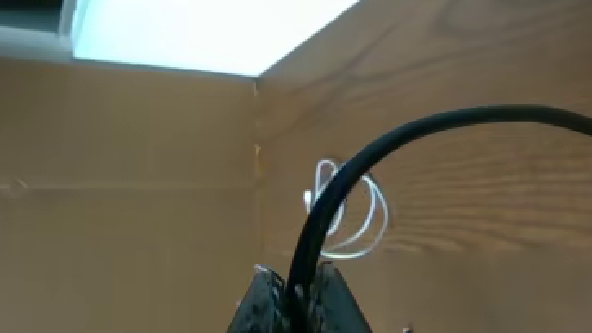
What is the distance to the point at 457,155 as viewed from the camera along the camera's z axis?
1.872ft

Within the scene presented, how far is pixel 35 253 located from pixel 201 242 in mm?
273

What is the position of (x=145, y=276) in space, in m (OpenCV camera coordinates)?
(-0.255, 0.185, 0.911)

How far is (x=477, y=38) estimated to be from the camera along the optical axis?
1.789ft

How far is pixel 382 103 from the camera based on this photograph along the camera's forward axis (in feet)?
2.253

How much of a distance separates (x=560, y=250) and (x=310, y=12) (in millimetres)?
485

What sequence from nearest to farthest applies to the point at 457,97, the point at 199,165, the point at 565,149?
the point at 565,149 → the point at 457,97 → the point at 199,165

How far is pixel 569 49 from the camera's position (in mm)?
454

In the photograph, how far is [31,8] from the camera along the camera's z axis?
2.892 ft

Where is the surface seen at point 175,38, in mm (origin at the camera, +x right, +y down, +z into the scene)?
(-200, -212, 861)

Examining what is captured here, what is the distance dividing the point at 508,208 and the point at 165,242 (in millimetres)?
612

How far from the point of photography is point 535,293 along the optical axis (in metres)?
0.485

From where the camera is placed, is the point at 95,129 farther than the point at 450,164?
Yes

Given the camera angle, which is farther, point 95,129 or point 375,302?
point 95,129

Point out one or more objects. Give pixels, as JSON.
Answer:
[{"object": "black cable", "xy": [506, 115]}]

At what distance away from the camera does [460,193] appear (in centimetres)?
56.5

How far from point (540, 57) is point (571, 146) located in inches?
3.38

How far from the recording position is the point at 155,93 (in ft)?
3.177
